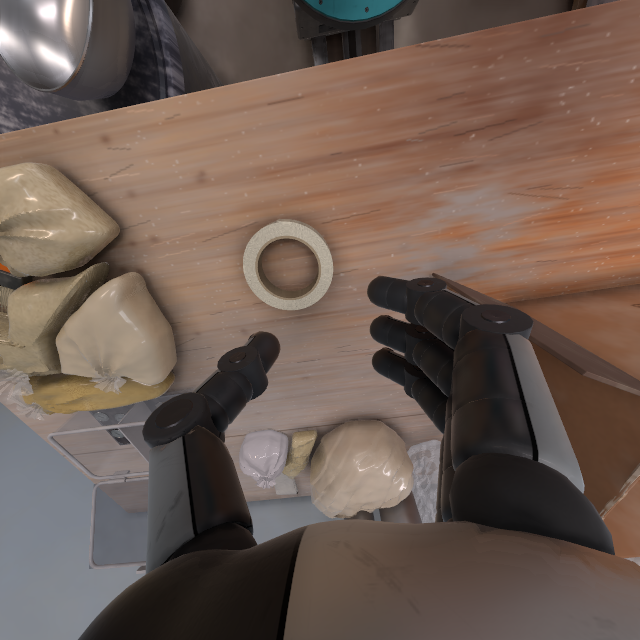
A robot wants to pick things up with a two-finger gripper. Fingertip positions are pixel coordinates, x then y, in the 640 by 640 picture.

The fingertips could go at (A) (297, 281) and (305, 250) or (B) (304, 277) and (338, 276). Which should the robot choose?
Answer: B

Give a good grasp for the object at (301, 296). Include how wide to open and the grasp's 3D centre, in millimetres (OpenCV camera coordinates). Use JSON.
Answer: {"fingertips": [[239, 246], [271, 258]], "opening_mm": 42, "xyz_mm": [-82, -87, 302]}

